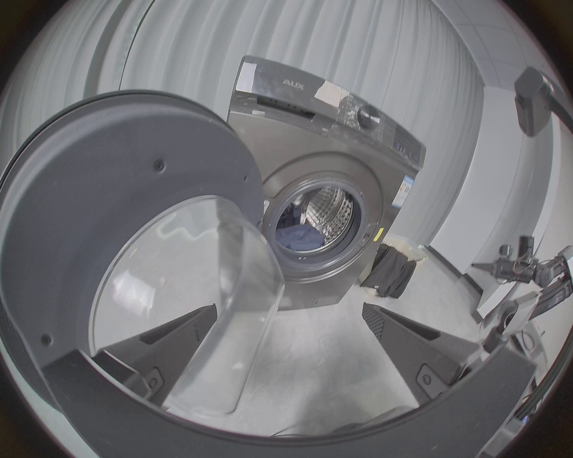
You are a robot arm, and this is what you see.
The surface at column 286, row 176 lies at roughly 354 mm from the camera.
The picture puts the surface at column 243, row 186 at a depth of 208 mm.
In camera coordinates, the surface at column 169, row 189 has a depth of 93 mm.
In camera coordinates, the surface at column 324, row 125 has a depth of 291 mm.
In this image, the depth of the surface at column 222, row 123 is roughly 121 mm.
